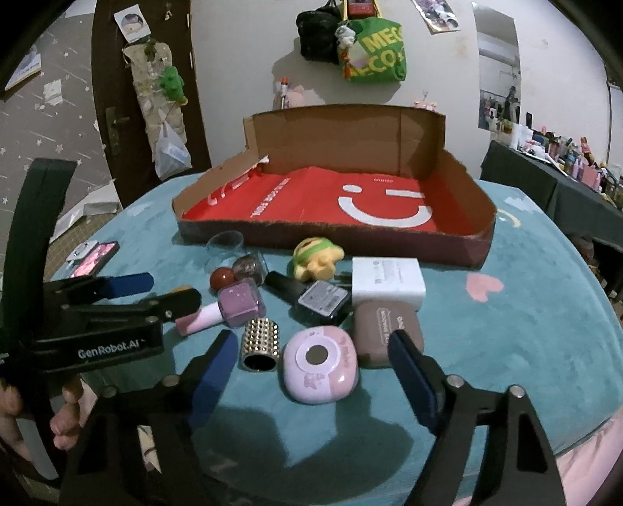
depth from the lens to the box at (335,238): 22.1 cm
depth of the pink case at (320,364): 12.9 cm
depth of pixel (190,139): 123.0 cm
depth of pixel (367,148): 38.8 cm
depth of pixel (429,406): 6.1 cm
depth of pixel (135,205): 47.4 cm
